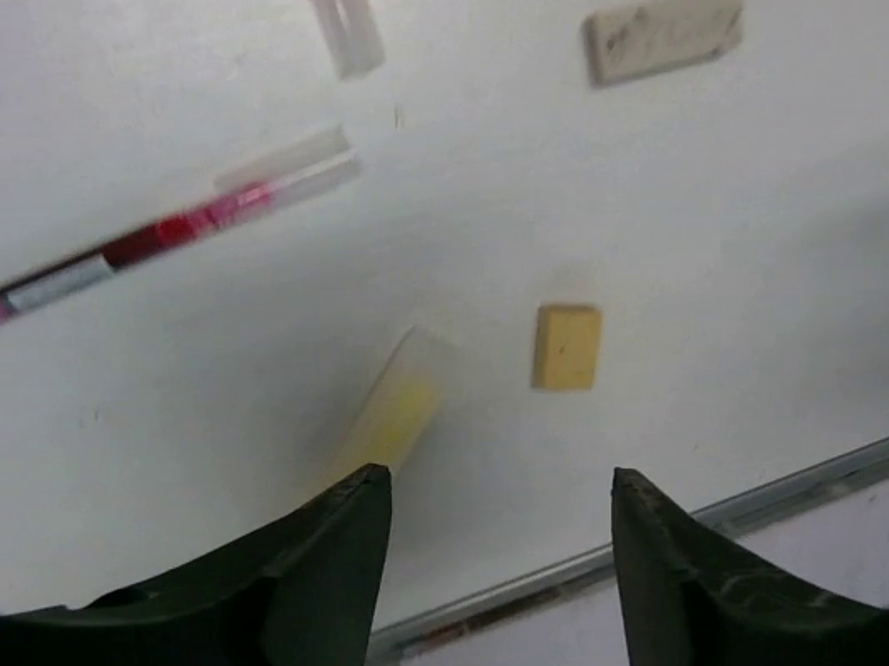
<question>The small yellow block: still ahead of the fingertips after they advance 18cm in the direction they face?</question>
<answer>no</answer>
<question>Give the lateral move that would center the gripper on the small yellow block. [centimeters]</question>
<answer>2.3cm to the right</answer>
